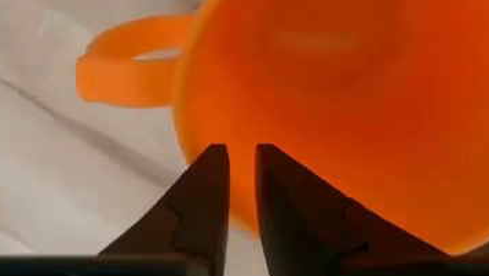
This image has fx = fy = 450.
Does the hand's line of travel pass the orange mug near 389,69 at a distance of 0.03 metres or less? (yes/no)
No.

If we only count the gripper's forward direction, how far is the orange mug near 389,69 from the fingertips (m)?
0.068 metres.

